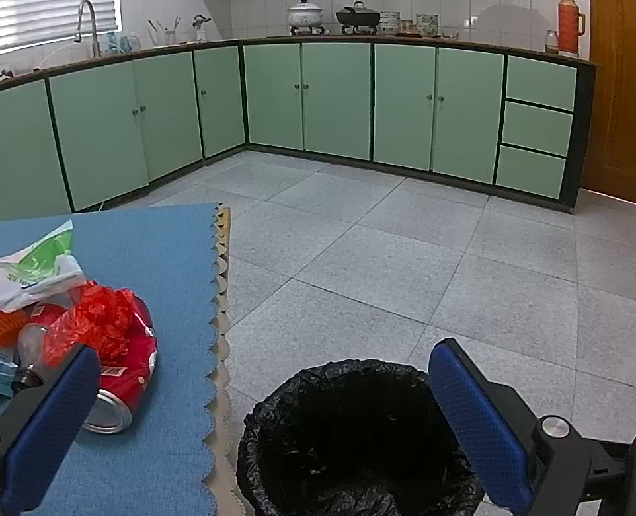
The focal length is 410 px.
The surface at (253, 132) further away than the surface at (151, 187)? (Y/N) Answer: Y
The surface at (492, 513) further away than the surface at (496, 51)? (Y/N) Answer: N
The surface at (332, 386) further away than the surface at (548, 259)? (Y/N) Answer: N
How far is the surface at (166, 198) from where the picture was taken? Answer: 2.00 meters
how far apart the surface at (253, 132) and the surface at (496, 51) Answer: 1.67 meters
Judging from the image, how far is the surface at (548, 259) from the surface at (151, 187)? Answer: 2.04 meters
